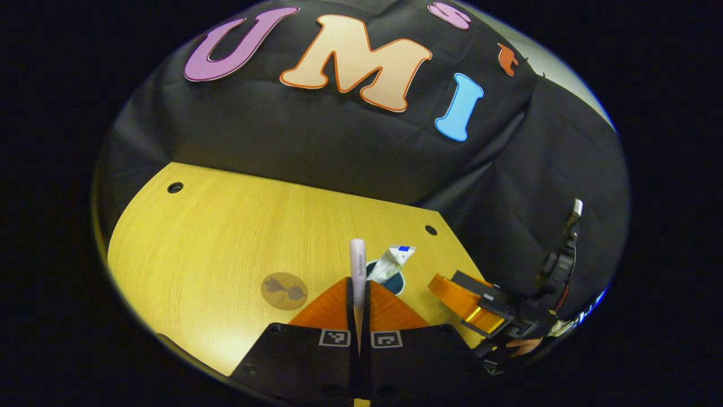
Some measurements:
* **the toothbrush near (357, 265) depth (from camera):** 5.4 inches
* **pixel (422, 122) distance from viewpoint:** 19.0 inches
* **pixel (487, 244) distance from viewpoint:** 30.7 inches
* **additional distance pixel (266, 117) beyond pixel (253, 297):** 4.9 inches
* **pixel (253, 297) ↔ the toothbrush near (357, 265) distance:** 9.5 inches
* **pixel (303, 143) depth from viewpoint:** 17.8 inches
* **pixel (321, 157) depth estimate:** 19.8 inches
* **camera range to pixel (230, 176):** 17.4 inches
